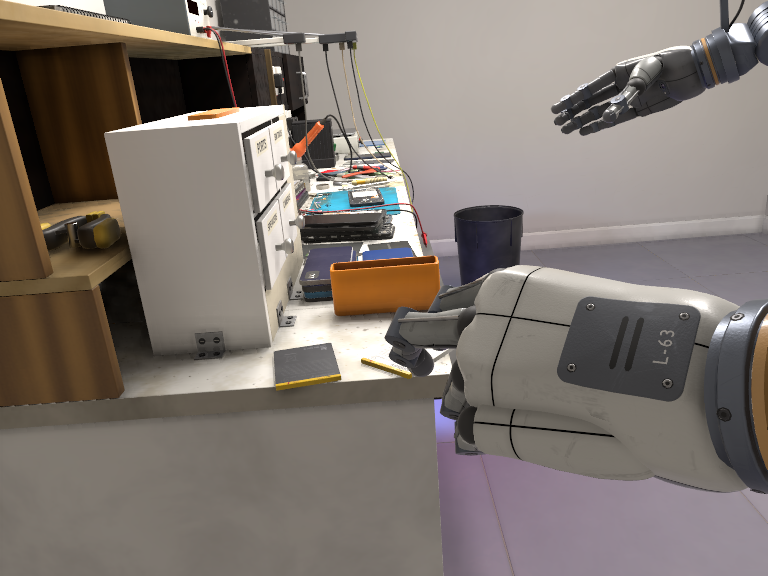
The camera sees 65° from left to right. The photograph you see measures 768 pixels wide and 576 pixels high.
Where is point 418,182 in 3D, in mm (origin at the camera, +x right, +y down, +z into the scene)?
(192, -586, 3369)

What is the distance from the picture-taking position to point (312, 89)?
319.6 centimetres

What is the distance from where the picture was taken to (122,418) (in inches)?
23.24

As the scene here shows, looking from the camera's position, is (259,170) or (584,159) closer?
(259,170)

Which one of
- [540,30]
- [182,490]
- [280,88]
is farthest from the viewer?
[540,30]

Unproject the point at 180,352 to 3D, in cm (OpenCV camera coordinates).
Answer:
(-22.3, 7.1, 66.6)

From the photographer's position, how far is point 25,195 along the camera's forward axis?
520 mm

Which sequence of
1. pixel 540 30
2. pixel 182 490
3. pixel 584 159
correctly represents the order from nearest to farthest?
1. pixel 182 490
2. pixel 540 30
3. pixel 584 159

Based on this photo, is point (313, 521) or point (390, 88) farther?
point (390, 88)

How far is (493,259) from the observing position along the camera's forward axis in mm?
2564

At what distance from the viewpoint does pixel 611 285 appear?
0.732 feet

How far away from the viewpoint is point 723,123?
10.776 ft

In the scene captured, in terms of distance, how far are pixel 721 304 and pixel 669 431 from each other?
1.87 inches

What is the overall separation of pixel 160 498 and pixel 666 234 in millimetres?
3436

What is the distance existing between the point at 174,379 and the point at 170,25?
79.3 centimetres

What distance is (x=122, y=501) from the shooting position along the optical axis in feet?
2.064

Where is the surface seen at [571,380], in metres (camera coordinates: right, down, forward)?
(0.064, 0.031, 0.206)

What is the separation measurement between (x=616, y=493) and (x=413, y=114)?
7.517ft

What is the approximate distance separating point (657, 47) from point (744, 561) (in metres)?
2.691

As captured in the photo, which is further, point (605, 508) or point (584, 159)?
point (584, 159)

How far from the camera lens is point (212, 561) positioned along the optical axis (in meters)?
0.657

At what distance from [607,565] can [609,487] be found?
26.7 centimetres

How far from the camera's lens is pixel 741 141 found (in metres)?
3.318
